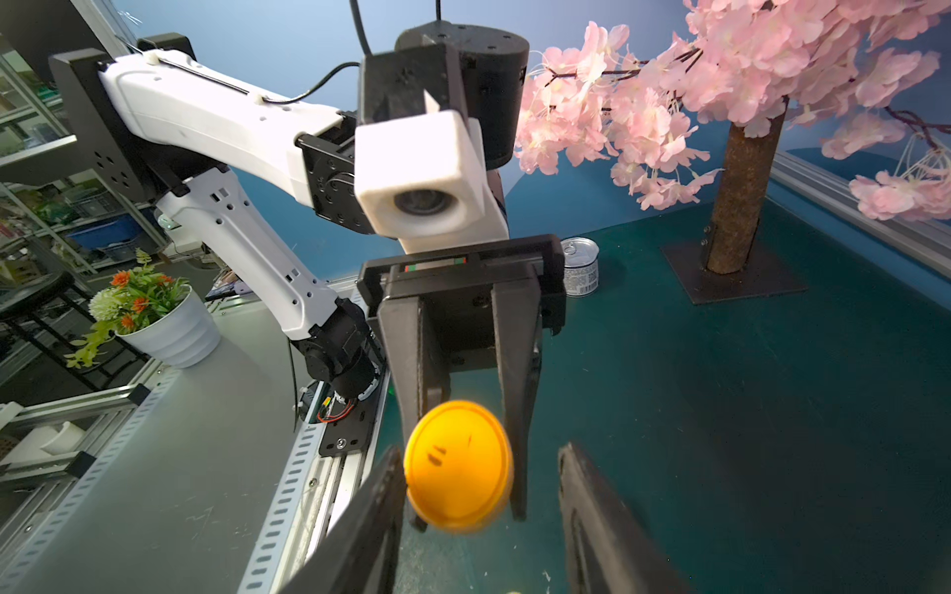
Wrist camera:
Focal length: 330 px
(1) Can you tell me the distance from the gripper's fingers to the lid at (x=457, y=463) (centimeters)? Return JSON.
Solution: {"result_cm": 0.6}
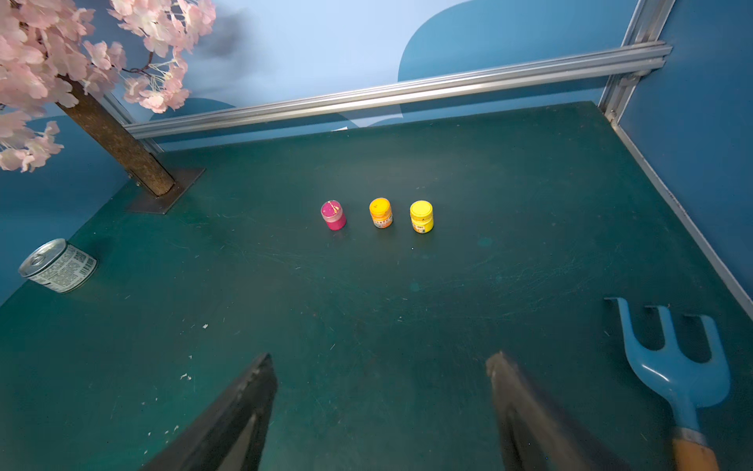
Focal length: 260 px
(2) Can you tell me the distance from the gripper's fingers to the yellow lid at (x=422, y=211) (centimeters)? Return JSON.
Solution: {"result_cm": 31.0}
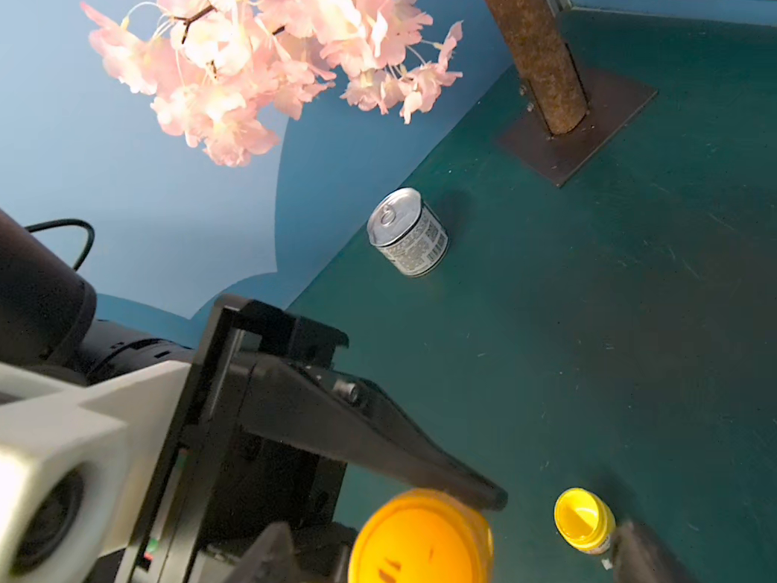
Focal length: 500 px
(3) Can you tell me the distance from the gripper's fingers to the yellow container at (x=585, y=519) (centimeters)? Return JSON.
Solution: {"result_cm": 28.0}
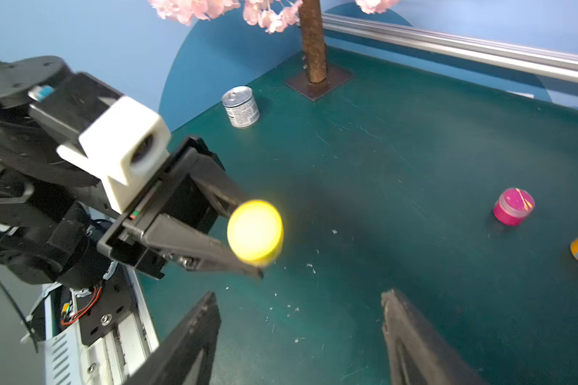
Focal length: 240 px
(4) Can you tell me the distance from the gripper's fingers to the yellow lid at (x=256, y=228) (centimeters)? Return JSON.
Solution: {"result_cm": 6.0}
